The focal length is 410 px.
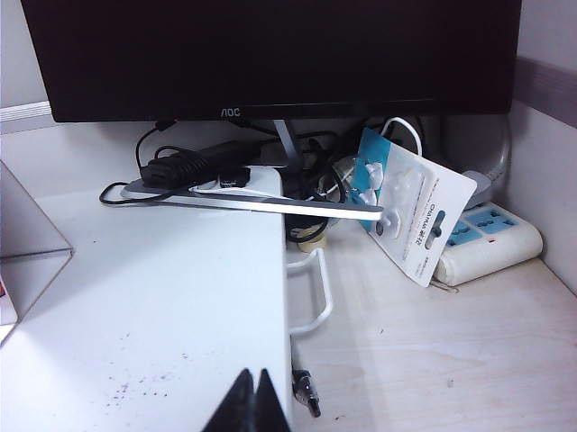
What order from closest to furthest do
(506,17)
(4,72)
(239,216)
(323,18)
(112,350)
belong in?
(112,350)
(506,17)
(323,18)
(239,216)
(4,72)

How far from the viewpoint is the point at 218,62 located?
0.43 m

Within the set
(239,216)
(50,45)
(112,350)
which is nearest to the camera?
(112,350)

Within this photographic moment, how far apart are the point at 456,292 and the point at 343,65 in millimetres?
228

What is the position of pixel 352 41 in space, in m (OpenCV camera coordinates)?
(0.053, -0.155, 0.368)

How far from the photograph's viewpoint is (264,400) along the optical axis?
85 millimetres

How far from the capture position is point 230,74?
42.8 cm

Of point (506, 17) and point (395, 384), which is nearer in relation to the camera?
point (395, 384)

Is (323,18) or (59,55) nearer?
(323,18)

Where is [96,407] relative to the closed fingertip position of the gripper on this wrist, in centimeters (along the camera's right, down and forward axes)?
(-10.2, 7.2, 13.7)

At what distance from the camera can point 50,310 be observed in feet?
1.06

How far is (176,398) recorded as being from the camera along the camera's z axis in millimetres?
230

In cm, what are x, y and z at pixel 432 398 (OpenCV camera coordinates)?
(9.1, 12.1, 27.2)

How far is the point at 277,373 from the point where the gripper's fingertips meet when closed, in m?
0.15

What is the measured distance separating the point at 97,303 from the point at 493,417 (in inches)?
11.39

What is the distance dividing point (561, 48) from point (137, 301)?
15.22 inches

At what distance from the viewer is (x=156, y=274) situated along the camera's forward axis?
1.131 feet

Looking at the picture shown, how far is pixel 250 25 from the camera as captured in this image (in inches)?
15.60

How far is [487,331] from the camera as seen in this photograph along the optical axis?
0.32 metres

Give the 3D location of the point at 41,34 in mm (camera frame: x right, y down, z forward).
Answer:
(-310, -222, 504)

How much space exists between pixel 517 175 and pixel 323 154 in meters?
0.25

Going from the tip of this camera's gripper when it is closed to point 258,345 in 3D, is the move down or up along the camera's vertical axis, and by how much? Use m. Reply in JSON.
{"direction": "down", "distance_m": 0.045}

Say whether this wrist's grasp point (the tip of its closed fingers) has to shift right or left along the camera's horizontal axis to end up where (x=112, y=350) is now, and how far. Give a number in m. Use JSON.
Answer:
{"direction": "left", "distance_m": 0.111}

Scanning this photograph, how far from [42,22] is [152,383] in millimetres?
472

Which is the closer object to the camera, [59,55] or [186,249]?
[186,249]

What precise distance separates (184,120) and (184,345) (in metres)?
0.29

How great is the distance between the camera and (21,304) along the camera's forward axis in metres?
0.33
